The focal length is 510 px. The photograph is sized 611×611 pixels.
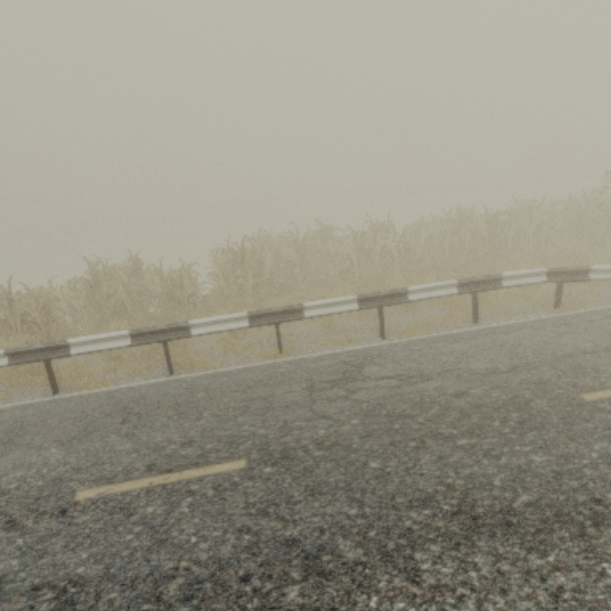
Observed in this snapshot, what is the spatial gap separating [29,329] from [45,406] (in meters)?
4.31

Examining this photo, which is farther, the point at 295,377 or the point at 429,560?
the point at 295,377

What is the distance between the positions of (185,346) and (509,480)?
788cm

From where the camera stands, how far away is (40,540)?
466 centimetres

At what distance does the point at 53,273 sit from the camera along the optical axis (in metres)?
32.0

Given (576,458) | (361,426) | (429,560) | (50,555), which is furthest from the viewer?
(361,426)

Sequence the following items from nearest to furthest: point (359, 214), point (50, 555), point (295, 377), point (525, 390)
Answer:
point (50, 555), point (525, 390), point (295, 377), point (359, 214)

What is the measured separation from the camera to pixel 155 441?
6.34 meters

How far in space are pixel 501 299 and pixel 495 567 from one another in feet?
29.6

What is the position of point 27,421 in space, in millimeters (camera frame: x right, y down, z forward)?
(-4060, 1747, 7621)

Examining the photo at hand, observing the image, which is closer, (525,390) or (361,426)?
(361,426)

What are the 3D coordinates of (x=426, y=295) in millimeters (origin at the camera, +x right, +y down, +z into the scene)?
(2336, -147, 9685)

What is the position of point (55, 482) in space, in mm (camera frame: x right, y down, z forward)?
(-2752, 1978, 5648)

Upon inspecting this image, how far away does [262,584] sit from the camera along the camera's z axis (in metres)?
3.76

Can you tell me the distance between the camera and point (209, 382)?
8364mm

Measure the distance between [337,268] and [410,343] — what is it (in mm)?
5943

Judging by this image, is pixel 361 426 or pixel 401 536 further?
pixel 361 426

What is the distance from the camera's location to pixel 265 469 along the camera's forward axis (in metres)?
5.31

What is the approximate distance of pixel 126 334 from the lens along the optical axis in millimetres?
8933
